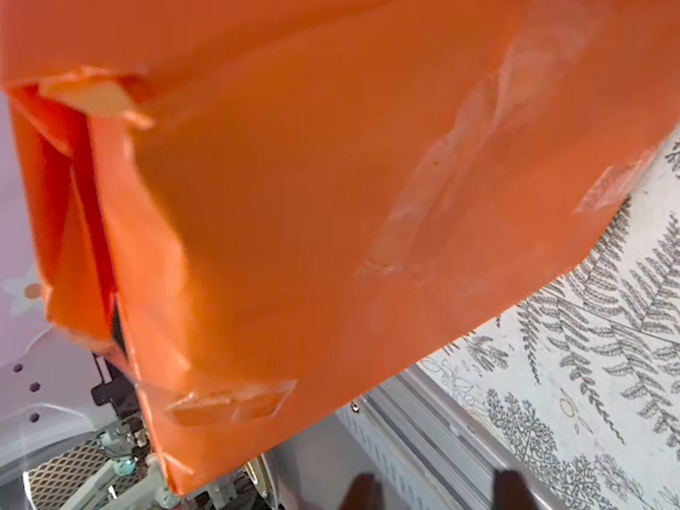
Query: Depth of the surface at (147, 31) from the viewer?
A. 2.8 inches
B. 1.5 inches
Result: A. 2.8 inches
Query: Say the depth of the surface at (221, 390).
A. 3.1 inches
B. 4.9 inches
Result: B. 4.9 inches
Query: Out of the surface at (653, 264) and the surface at (309, 99), which is closer in?
A. the surface at (309, 99)
B. the surface at (653, 264)
Result: A. the surface at (309, 99)
